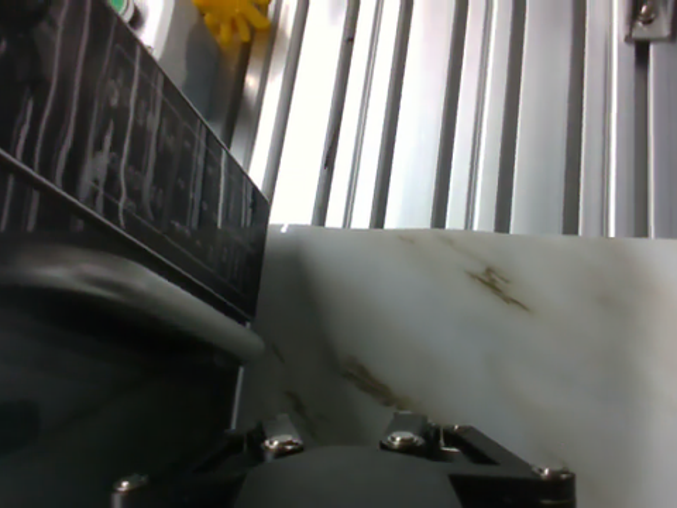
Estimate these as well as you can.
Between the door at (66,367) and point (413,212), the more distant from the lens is point (413,212).
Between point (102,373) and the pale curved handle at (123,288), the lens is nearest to the pale curved handle at (123,288).
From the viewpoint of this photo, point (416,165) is 0.427 m away.
